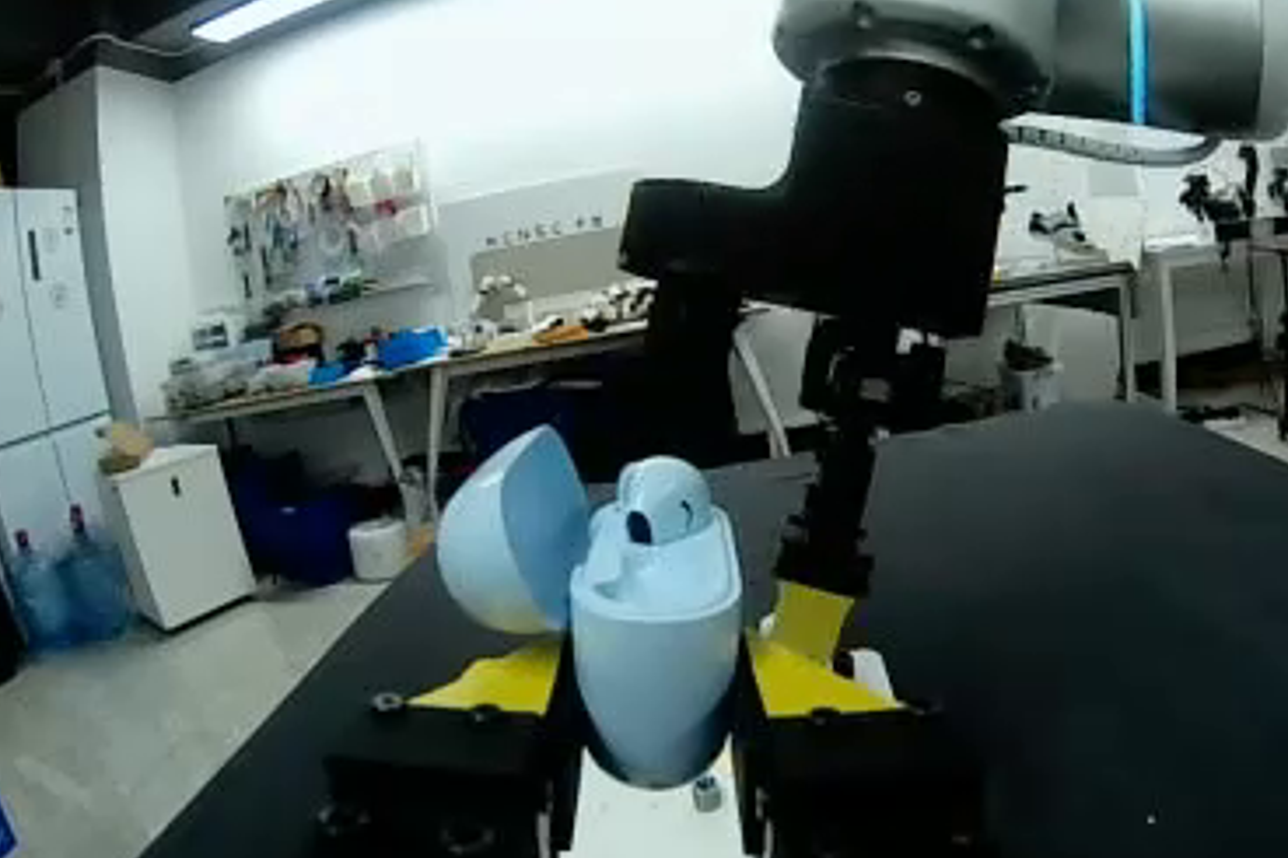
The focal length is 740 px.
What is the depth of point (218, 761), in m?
1.399
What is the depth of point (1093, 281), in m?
2.103
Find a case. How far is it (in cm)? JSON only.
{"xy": [652, 628], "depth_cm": 9.2}
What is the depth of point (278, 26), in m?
3.115
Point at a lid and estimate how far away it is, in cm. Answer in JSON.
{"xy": [512, 534], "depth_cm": 9.9}
